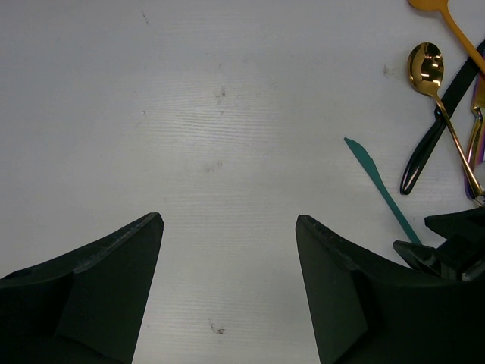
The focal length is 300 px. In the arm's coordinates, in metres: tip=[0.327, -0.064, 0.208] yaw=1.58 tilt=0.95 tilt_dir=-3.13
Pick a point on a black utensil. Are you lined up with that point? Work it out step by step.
Black utensil: at (424, 148)
Spot straight below the gripper: (236, 213)
Error right in the picture ≈ 0.213 m
Error up in the picture ≈ 0.073 m
Picture right, in the arm's axes = (cos(yaw), sin(yaw)) = (cos(1.58), sin(1.58)) = (-0.009, 1.000)
Picture up, in the arm's axes = (-sin(yaw), cos(yaw)) = (-1.000, -0.009)
Move = error right · picture right + error up · picture up = 0.213 · (-0.009, 1.000) + 0.073 · (-1.000, -0.009) = (-0.075, 0.212) m
Goal = tip + move = (0.327, -0.064) + (-0.075, 0.212) = (0.252, 0.148) m
Distance to move = √((-0.075)² + 0.212²) = 0.225 m
Lined up (within 0.02 m)? 0.225 ≥ 0.02, so no
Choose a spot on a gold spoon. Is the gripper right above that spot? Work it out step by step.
Gold spoon: at (428, 64)
Spot straight below the gripper: (236, 213)
Error right in the picture ≈ 0.208 m
Error up in the picture ≈ 0.161 m
Picture right, in the arm's axes = (cos(yaw), sin(yaw)) = (cos(1.58), sin(1.58)) = (-0.009, 1.000)
Picture up, in the arm's axes = (-sin(yaw), cos(yaw)) = (-1.000, -0.009)
Move = error right · picture right + error up · picture up = 0.208 · (-0.009, 1.000) + 0.161 · (-1.000, -0.009) = (-0.163, 0.207) m
Goal = tip + move = (0.327, -0.064) + (-0.163, 0.207) = (0.164, 0.143) m
Distance to move = √((-0.163)² + 0.207²) = 0.263 m
Lined up (within 0.02 m)? 0.263 ≥ 0.02, so no
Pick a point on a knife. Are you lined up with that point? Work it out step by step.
Knife: at (381, 189)
Spot straight below the gripper: (236, 213)
Error right in the picture ≈ 0.165 m
Error up in the picture ≈ 0.027 m
Picture right, in the arm's axes = (cos(yaw), sin(yaw)) = (cos(1.58), sin(1.58)) = (-0.009, 1.000)
Picture up, in the arm's axes = (-sin(yaw), cos(yaw)) = (-1.000, -0.009)
Move = error right · picture right + error up · picture up = 0.165 · (-0.009, 1.000) + 0.027 · (-1.000, -0.009) = (-0.028, 0.165) m
Goal = tip + move = (0.327, -0.064) + (-0.028, 0.165) = (0.299, 0.101) m
Distance to move = √((-0.028)² + 0.165²) = 0.167 m
Lined up (within 0.02 m)? 0.167 ≥ 0.02, so no
